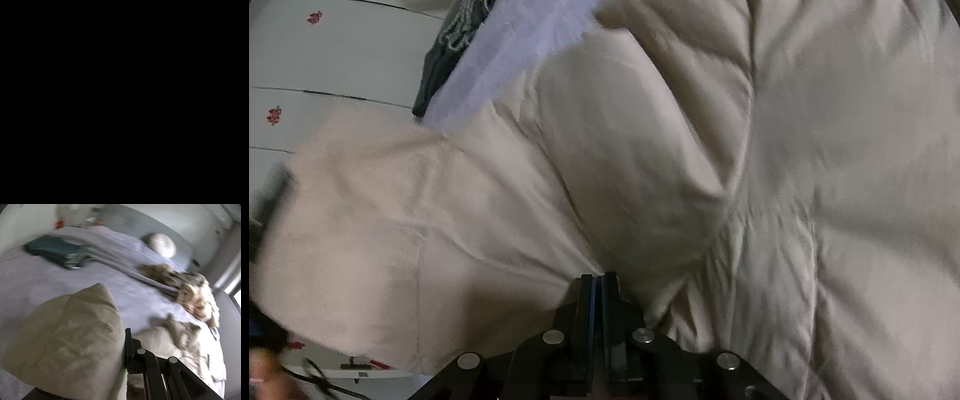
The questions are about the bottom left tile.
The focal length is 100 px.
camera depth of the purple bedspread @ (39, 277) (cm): 24.0
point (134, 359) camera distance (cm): 7.3
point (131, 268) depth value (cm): 50.8
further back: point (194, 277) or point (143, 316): point (194, 277)
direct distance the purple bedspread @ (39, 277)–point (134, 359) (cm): 34.0
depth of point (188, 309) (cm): 55.9
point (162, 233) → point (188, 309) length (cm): 115.4
